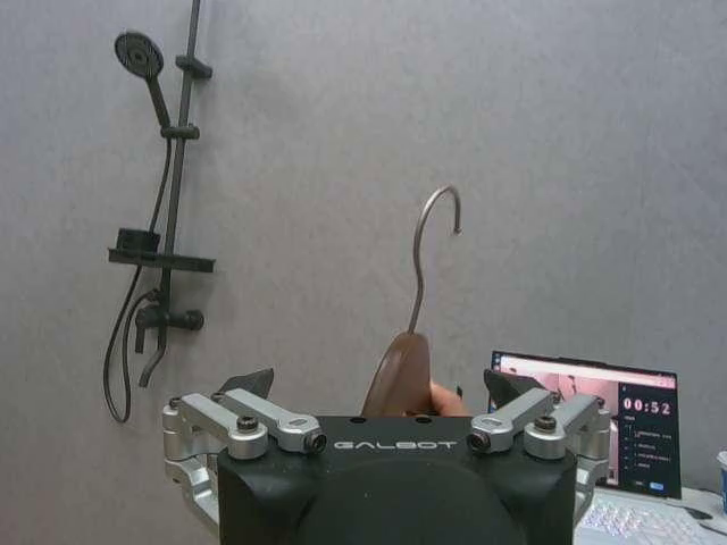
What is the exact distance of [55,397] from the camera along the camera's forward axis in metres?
1.424

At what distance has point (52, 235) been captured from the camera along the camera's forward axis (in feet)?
4.725

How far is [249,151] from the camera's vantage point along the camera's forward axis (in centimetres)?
126.8

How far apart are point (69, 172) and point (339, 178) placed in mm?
912

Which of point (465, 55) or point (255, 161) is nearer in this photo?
point (465, 55)

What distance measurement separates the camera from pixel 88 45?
4.653 ft

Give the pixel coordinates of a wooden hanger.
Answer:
(400, 369)

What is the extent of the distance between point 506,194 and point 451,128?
0.713 ft

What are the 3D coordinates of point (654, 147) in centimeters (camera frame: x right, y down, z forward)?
(67.7, -29.5, 101.2)

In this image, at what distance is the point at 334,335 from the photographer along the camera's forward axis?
1195mm

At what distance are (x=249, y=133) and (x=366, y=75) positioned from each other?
0.366 m

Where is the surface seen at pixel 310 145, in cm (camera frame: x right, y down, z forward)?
(-13.2, -35.7, 122.2)

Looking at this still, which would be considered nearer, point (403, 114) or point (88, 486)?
point (403, 114)

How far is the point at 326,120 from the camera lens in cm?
121.1

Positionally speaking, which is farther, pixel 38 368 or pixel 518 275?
pixel 38 368

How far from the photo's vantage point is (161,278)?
125.3 centimetres

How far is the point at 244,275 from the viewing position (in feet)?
4.149

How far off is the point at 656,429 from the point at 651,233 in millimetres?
438
